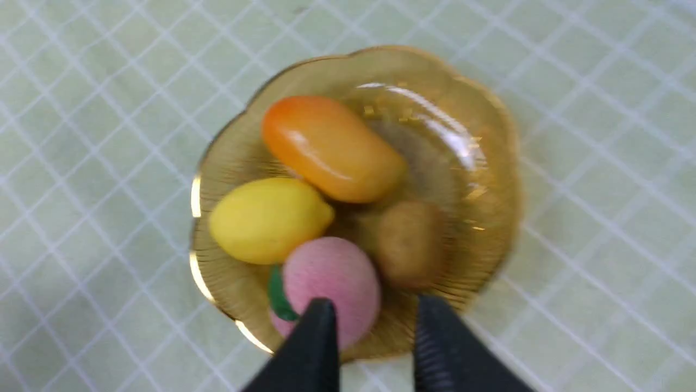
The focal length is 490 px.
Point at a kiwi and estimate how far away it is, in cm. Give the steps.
Location: (411, 222)
Edges: (408, 288), (411, 201)
Size in the image = sqrt((411 - 408)^2 + (288 - 201)^2) = 87 px
Real size ≈ 5.7 cm
Distance = focal length * real size / size in the image = 490 * 5.7 / 87 = 32.1 cm
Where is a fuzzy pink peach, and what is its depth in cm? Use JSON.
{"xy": [329, 273], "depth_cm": 27.2}
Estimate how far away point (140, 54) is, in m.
0.426
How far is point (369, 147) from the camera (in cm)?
31.6
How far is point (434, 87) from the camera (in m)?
0.347
